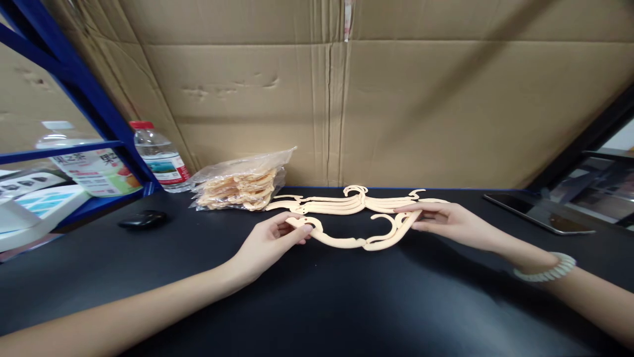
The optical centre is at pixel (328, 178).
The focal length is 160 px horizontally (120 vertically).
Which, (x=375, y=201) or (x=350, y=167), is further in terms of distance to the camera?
(x=350, y=167)

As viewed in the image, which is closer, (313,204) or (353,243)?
(353,243)

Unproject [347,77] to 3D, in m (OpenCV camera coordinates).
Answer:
(0.039, -0.280, 0.330)

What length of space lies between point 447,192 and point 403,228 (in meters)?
0.33

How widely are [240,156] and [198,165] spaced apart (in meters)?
0.13

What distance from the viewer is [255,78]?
1.142 ft

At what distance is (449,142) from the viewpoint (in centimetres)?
40.1

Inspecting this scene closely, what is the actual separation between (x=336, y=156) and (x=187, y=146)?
1.352ft

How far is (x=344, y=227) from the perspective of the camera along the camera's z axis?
32.5 cm

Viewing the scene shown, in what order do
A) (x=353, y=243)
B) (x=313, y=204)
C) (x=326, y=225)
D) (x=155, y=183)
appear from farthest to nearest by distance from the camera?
(x=155, y=183) > (x=313, y=204) > (x=326, y=225) > (x=353, y=243)

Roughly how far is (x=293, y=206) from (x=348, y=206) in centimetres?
12.6

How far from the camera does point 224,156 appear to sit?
0.45m

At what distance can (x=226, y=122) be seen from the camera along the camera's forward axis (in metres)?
0.40

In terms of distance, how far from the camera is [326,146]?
1.397ft

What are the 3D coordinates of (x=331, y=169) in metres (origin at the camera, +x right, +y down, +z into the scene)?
(0.008, -0.034, 0.459)

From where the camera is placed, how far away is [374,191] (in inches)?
17.68

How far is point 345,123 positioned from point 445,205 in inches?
11.92

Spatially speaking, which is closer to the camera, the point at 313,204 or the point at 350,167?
the point at 313,204

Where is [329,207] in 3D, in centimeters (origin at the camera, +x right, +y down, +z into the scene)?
(0.2, 8.9, 35.9)

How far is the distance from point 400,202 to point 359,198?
4.10 inches

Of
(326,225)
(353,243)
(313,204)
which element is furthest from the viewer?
(313,204)

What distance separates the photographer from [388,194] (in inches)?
16.94

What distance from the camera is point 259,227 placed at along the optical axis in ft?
0.72
